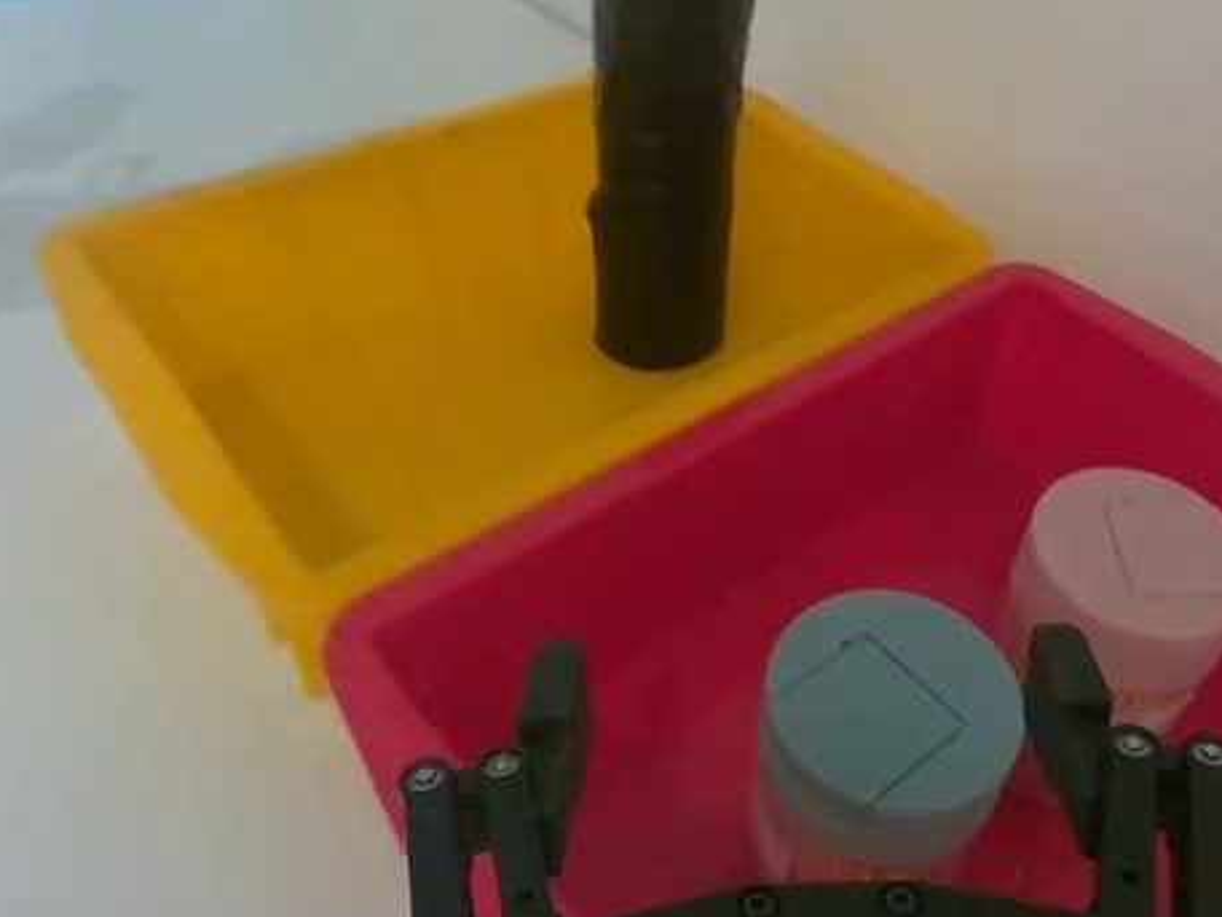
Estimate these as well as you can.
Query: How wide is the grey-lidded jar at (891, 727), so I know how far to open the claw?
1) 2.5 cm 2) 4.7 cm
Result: 2
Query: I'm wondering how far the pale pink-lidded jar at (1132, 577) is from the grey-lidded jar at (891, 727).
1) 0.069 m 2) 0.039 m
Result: 1
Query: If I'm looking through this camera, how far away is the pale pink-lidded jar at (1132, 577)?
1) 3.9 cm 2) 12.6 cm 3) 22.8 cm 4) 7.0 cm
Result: 3
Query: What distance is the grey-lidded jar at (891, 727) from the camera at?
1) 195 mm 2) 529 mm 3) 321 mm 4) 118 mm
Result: 1
